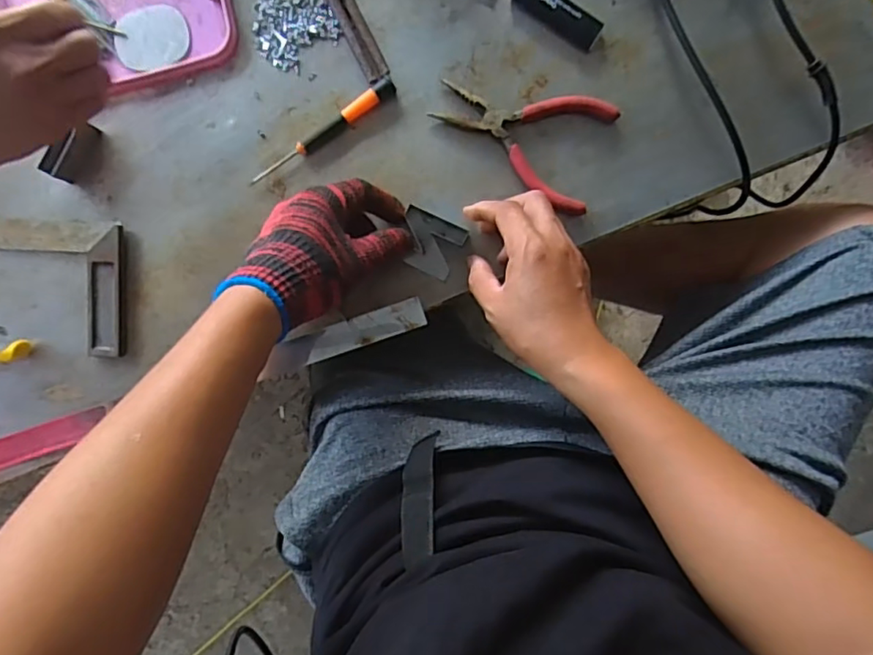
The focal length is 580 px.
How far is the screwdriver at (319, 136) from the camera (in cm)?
48.2
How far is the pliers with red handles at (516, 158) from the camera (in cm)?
47.9
